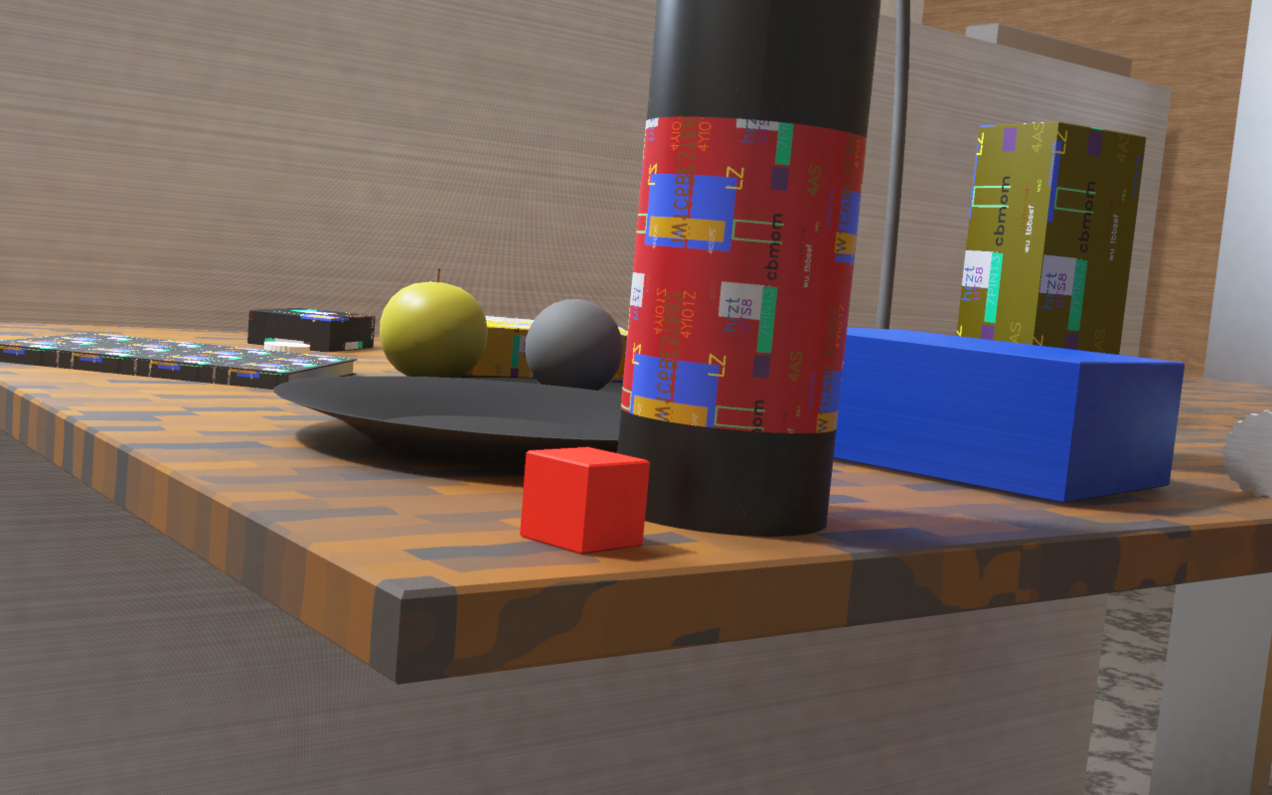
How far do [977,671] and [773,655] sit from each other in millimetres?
416

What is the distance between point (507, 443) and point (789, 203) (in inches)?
6.82

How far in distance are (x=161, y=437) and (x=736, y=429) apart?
11.00 inches

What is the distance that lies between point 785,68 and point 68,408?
41.1 centimetres

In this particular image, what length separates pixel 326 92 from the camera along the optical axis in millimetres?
1307

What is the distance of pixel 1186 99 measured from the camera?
15.042 feet

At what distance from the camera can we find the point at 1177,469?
0.862 m

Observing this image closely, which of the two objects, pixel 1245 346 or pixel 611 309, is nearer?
pixel 611 309

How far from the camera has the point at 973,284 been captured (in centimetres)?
87.8

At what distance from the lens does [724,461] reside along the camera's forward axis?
0.524 meters

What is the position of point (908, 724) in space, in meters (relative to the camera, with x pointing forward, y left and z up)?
(1.942, -0.381, -0.457)

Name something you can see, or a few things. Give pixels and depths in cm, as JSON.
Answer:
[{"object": "box", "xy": [1050, 236], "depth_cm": 82.8}]

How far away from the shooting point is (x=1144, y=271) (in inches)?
84.03

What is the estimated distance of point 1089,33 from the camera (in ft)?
16.139

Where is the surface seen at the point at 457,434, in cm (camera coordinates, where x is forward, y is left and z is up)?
(59.9, 7.7, -1.6)

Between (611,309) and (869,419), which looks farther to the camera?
(611,309)

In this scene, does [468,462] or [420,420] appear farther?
[420,420]

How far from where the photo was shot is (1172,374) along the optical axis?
29.40 inches
